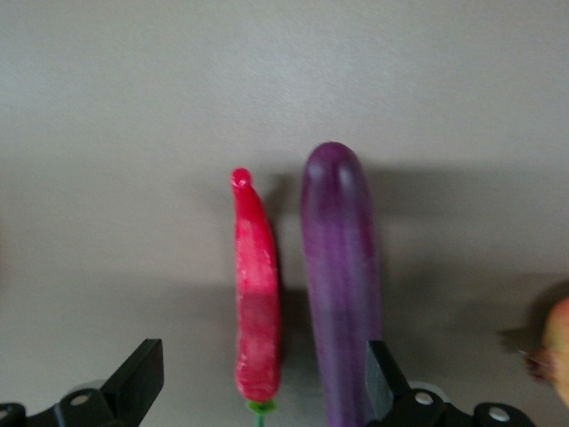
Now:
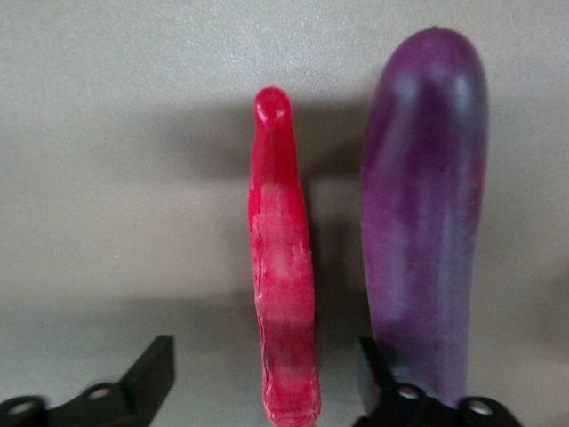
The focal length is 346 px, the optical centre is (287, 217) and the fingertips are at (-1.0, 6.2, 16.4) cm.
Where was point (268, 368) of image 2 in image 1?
[241, 349]
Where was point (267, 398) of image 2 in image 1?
[238, 373]
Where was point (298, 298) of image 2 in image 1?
[265, 300]
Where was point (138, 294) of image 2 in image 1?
[162, 286]
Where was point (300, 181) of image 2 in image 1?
[267, 220]
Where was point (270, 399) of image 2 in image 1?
[240, 374]
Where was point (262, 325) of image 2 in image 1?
[239, 319]
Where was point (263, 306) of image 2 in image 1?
[241, 305]
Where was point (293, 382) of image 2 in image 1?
[257, 362]
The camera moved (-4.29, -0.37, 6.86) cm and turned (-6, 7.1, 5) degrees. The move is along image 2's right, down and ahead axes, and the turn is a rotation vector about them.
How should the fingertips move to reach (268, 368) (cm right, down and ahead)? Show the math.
Match in image 1: (241, 349)
Lens distortion: small
Without the rotation = (241, 349) rotated by (6, -7.1, -5) degrees = (209, 317)
Shift in x = 209 - 268 = -59 px
Pixels from centre = 209 - 287 = -78 px
Depth = (focal length · move right - pixels from centre · move ahead) / shift = (346 · (-4.29) - (-78) · 6.86) / (-59) = (-1484.34 - (-535.08)) / (-59) = -949.26 / (-59) = 16.1 cm
Right of the camera = (x - centre x) · depth / focal length = (268 - 287) · 16.1 / 346 = -0.9 cm
Down from the camera = (y - centre y) · depth / focal length = (368 - 217) · 16.1 / 346 = 7.0 cm
Offset = (right, down, depth) - fingertips = (-0.9, 7.0, 16.1) - (-1.0, 6.2, 16.4) = (0.1, 0.8, -0.3) cm
Between the fingers? yes
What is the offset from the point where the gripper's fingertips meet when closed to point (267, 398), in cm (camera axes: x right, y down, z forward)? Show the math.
Match in image 1: (238, 373)
Lens distortion: small
Without the rotation = (238, 373) rotated by (6, -7.1, -5) degrees = (208, 340)
Shift in x = 208 - 267 = -59 px
Pixels from centre = 208 - 287 = -79 px
Depth = (focal length · move right - pixels from centre · move ahead) / shift = (346 · (-4.29) - (-79) · 6.86) / (-59) = (-1484.34 - (-541.94)) / (-59) = -942.4 / (-59) = 16.0 cm
Right of the camera = (x - centre x) · depth / focal length = (267 - 287) · 16.0 / 346 = -0.9 cm
Down from the camera = (y - centre y) · depth / focal length = (398 - 217) · 16.0 / 346 = 8.4 cm
Offset = (right, down, depth) - fingertips = (-0.9, 8.4, 16.0) - (-1.0, 6.2, 16.4) = (0.1, 2.2, -0.4) cm
Between the fingers? no
